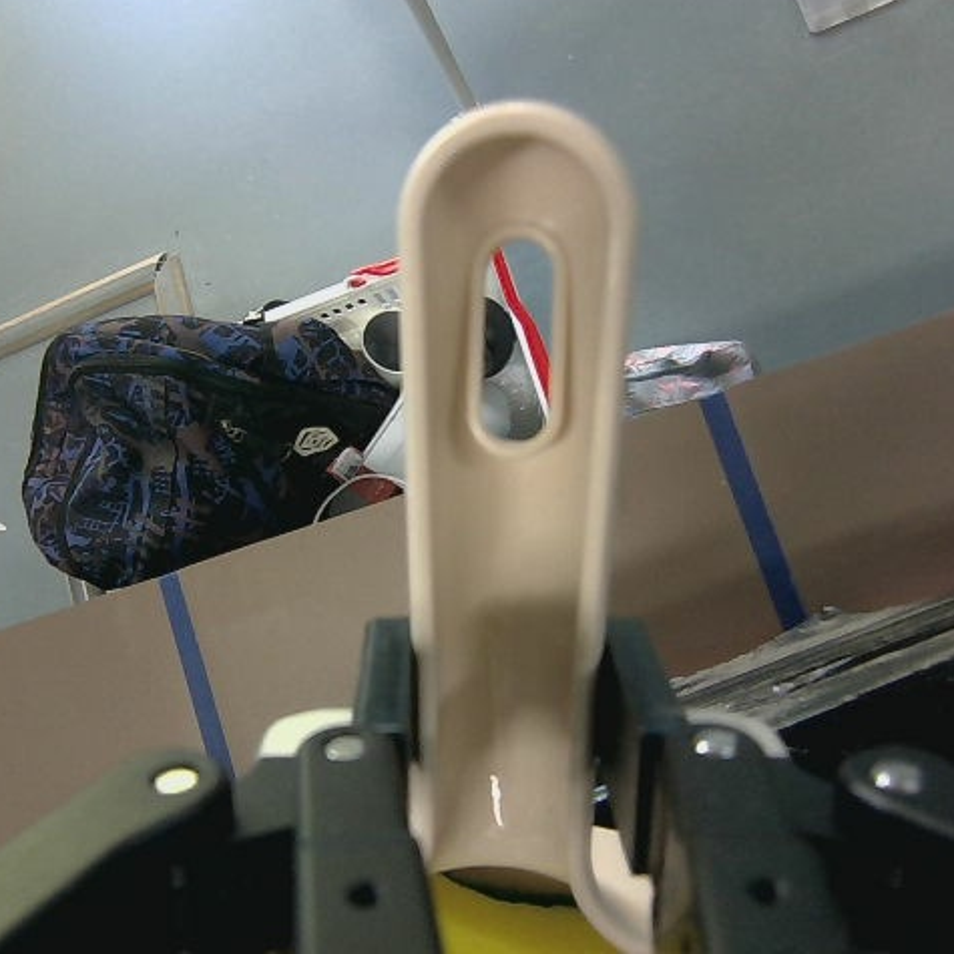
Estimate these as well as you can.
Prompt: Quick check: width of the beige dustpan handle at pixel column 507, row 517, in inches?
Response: 1 in

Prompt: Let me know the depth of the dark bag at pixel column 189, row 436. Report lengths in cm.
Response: 105 cm

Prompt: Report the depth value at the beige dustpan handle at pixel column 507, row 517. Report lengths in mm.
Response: 146 mm

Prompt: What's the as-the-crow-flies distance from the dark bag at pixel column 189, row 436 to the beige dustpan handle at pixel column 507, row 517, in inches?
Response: 37 in

